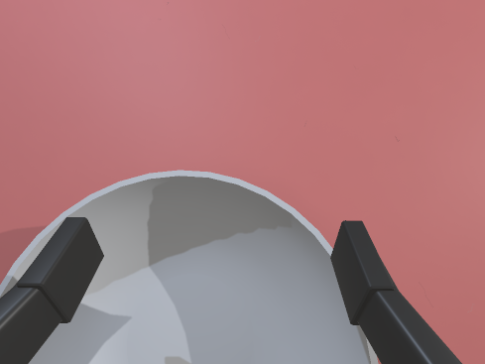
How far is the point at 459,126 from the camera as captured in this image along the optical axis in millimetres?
183

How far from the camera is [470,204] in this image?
0.557ft

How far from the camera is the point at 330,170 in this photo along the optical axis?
0.586 ft

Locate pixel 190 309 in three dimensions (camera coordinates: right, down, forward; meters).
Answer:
(-0.030, 0.073, 0.156)

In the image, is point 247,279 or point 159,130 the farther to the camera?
point 159,130

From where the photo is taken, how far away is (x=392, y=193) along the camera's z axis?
0.173 meters

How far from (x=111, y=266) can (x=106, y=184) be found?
5.5 centimetres

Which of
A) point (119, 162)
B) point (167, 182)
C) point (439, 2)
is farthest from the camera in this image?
point (439, 2)

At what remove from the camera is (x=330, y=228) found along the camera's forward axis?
16.9 centimetres

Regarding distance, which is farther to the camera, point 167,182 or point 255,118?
point 255,118

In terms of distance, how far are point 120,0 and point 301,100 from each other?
0.544 feet

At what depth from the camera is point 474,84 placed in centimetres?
19.1

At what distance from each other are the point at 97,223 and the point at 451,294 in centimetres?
20.4

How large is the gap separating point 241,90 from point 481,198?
172mm

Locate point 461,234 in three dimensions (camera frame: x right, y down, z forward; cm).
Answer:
(13.4, 3.2, 16.5)

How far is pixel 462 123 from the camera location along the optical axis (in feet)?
0.603

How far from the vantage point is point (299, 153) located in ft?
0.598
